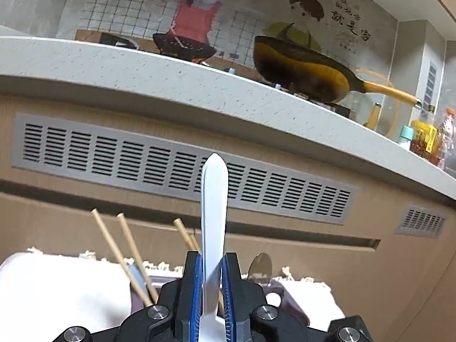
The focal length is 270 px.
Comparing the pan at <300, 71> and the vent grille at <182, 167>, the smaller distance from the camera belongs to the vent grille.
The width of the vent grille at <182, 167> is 8.0 centimeters.
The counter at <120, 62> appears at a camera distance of 29.0 centimeters.
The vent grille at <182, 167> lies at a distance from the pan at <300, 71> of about 39.9 centimeters.
